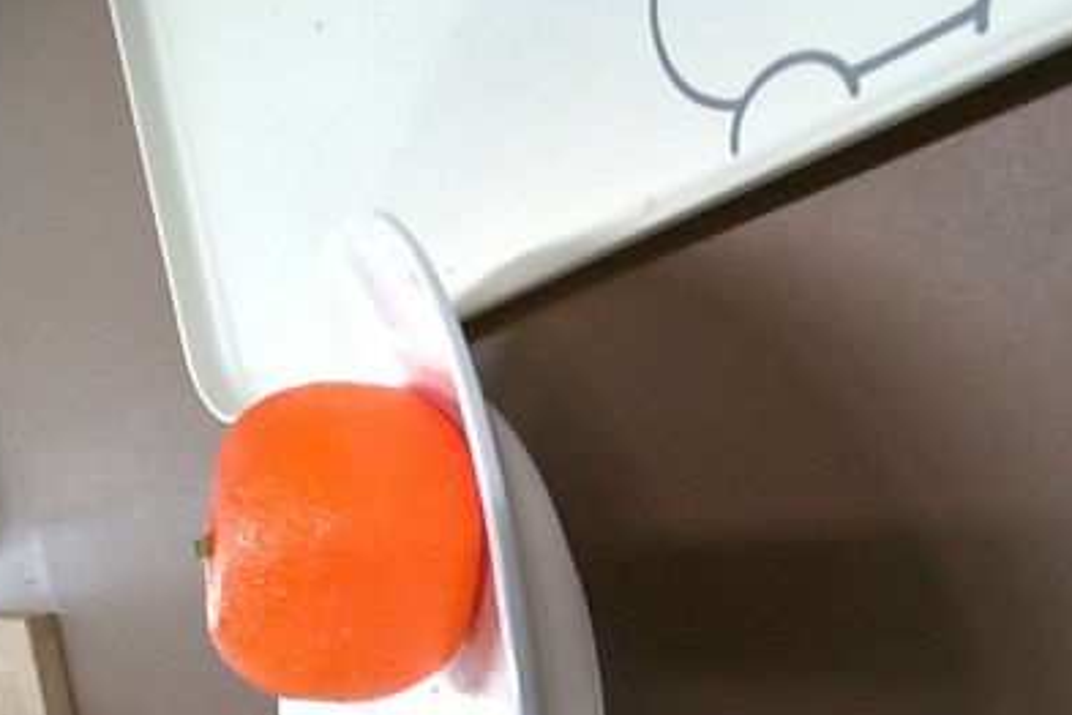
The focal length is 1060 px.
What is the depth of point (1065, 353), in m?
0.182
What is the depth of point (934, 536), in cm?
20.5
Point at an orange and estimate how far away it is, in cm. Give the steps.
Pixel: (345, 538)
Endpoints: (343, 383), (343, 699)
Size in the image = 699 - 383 = 316 px
Physical size ≈ 6.6 cm
Distance = focal length · physical size / size in the image = 1060 · 6.6 / 316 = 22.1 cm
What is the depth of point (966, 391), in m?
0.195
